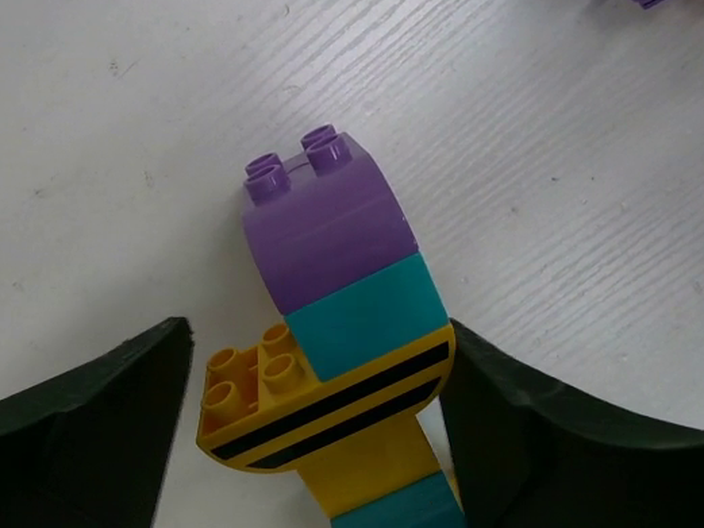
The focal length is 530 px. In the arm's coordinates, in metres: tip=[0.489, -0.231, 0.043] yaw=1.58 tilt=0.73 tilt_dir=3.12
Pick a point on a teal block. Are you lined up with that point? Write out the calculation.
Teal block: pixel (388, 309)
Where the gripper would land if lowered straight down: (307, 328)
Offset right in the picture ≈ 0.017 m
Offset up in the picture ≈ 0.014 m
Picture right, in the arm's axes = (cos(yaw), sin(yaw)) = (cos(1.58), sin(1.58)) = (-0.009, 1.000)
Picture up, in the arm's axes = (-sin(yaw), cos(yaw)) = (-1.000, -0.009)
Move = offset right * picture right + offset up * picture up = 0.017 * (-0.009, 1.000) + 0.014 * (-1.000, -0.009) = (-0.014, 0.017) m
New position = tip + move = (0.489, -0.231) + (-0.014, 0.017) = (0.475, -0.214) m
Length of the move = sqrt((-0.014)^2 + 0.017^2) = 0.022 m
Lined up (within 0.02 m)? 0.022 >= 0.02, so no
